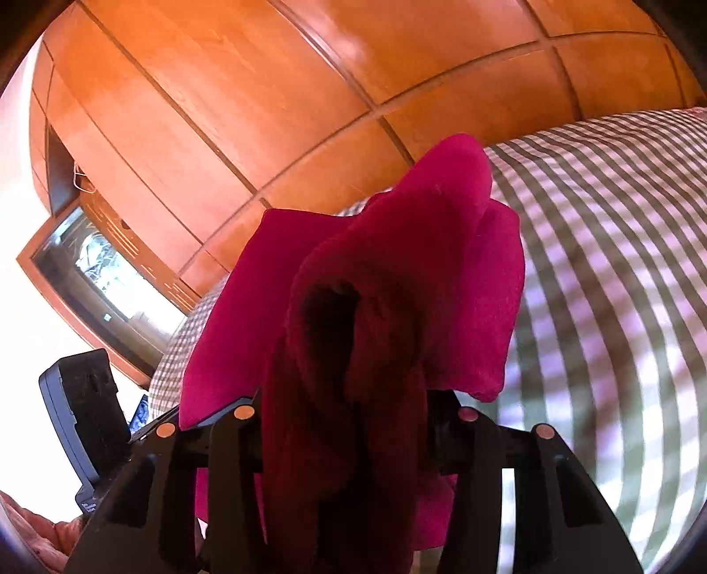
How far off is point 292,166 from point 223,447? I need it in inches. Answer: 25.8
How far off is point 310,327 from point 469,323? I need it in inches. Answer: 2.5
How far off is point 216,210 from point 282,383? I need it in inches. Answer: 32.3
